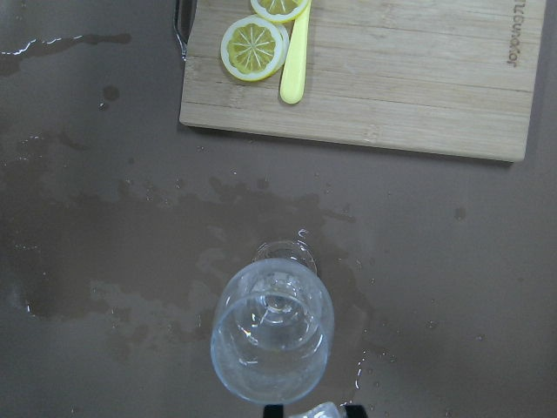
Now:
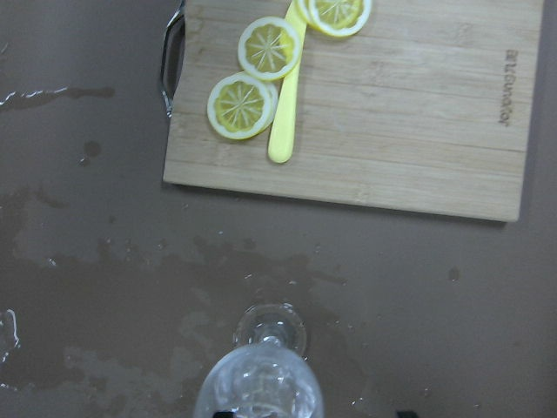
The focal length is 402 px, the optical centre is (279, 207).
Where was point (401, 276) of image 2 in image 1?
[408, 214]
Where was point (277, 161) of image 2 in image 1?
[288, 102]
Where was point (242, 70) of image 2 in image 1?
[254, 12]
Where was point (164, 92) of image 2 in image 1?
[178, 37]
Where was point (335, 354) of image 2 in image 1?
[343, 288]
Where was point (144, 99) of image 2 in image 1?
[159, 44]
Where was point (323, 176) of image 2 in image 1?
[333, 117]
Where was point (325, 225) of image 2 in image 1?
[335, 166]
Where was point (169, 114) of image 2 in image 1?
[184, 58]
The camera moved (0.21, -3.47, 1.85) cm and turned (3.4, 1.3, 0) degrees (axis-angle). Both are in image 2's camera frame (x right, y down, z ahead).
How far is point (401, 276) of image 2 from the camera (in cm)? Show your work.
In image 1: (408, 214)
Lens distortion: small
With the camera's turn undone = (408, 214) rotated by (-3.4, -1.3, 0) degrees = (398, 238)
Parallax in y = 238 - 276 = -38 px
Pixels from centre = 238 - 207 = 31 px
Depth = (focal length * move down - pixels from centre * move ahead) / parallax = (402 * (-3.47) - 31 * 1.85) / (-38) = (-1394.94 - 57.35) / (-38) = -1452.29 / (-38) = 38.2 cm
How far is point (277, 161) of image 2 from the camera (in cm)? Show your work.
In image 1: (288, 102)
Lens distortion: small
With the camera's turn undone = (288, 102) rotated by (-3.4, -1.3, 0) degrees = (279, 127)
Parallax in y = 127 - 161 = -34 px
Pixels from centre = 127 - 207 = -80 px
Depth = (focal length * move down - pixels from centre * move ahead) / parallax = (402 * (-3.47) - (-80) * 1.85) / (-34) = (-1394.94 - (-148)) / (-34) = -1246.94 / (-34) = 36.7 cm
